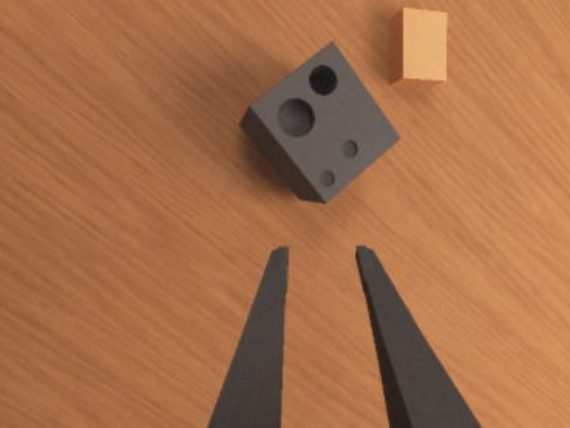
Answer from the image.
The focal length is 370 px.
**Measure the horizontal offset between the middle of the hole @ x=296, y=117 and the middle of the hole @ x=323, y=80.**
0.030 m

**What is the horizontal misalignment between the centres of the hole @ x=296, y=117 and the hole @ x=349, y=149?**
0.040 m

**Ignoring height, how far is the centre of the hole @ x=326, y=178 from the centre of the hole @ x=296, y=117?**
0.042 m

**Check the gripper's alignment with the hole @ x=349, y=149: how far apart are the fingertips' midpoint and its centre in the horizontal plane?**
0.066 m

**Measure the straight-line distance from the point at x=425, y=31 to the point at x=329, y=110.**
0.131 m

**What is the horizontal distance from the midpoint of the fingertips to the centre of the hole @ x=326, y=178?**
0.042 m

